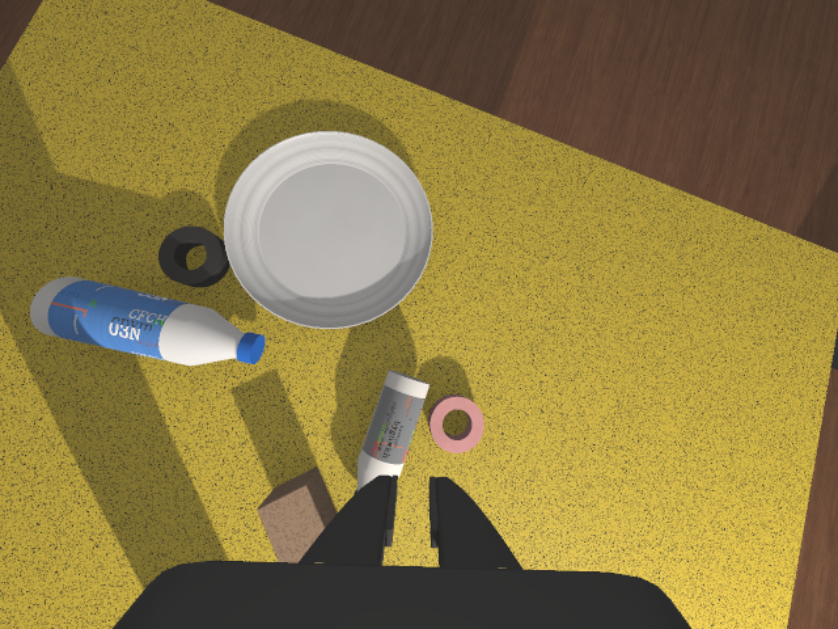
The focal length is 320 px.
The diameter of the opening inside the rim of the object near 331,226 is 221 mm.
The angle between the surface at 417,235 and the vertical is 67°.
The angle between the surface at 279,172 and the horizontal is 21°.
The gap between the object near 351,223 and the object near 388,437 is 56 mm.
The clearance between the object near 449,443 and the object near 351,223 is 112 mm.
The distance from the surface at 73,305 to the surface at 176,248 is 94 mm.
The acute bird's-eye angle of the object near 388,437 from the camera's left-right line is 71°.
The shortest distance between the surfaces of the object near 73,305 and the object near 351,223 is 24 mm.
